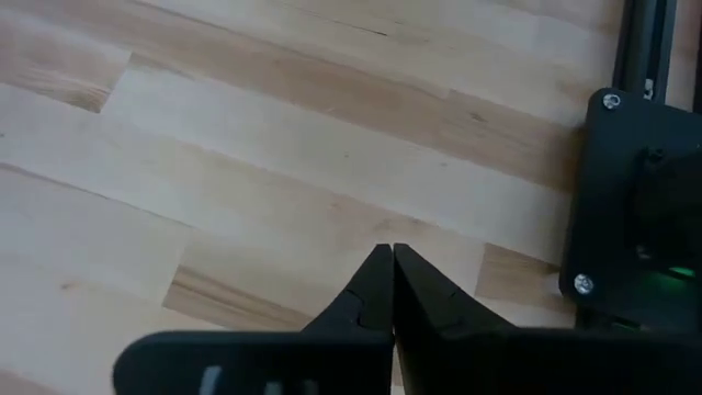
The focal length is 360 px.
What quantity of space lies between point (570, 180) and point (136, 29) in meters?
0.29

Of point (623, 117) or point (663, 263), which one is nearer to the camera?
point (663, 263)

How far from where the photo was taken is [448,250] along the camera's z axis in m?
0.20

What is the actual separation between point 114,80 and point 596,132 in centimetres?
28.2

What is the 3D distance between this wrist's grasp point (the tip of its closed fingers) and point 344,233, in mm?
94

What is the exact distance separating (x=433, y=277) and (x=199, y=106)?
0.613 feet

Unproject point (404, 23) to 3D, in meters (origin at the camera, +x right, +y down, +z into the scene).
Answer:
(0.032, -0.117, 0.237)

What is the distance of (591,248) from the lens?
182 mm

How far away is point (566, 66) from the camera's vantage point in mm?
238

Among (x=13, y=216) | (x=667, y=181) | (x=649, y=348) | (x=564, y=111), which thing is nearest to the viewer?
(x=649, y=348)

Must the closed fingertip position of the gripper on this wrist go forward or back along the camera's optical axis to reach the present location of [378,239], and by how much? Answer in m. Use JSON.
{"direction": "forward", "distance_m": 0.093}

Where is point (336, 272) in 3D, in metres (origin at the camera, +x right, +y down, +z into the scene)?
(-0.011, 0.041, 0.197)

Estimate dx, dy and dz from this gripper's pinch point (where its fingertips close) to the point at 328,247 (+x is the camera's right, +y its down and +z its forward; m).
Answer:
(-0.026, 0.008, 0.090)

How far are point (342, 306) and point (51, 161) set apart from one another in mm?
219

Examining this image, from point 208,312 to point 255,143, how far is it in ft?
0.32

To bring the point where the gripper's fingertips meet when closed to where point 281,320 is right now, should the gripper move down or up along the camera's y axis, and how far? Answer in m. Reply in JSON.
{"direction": "down", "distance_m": 0.046}

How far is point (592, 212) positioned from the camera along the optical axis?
18.6 cm

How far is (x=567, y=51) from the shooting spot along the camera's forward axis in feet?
0.79

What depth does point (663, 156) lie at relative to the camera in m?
0.19

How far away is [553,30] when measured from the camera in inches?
9.60

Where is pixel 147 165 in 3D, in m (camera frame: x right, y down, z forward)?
(-0.119, -0.019, 0.203)

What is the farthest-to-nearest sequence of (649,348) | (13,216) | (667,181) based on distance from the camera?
(13,216) → (667,181) → (649,348)

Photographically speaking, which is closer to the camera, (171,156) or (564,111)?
(171,156)

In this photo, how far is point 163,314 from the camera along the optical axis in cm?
18.6

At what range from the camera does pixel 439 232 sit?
0.21 metres

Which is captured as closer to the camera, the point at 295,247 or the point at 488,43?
the point at 295,247

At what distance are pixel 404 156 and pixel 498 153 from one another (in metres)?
0.06
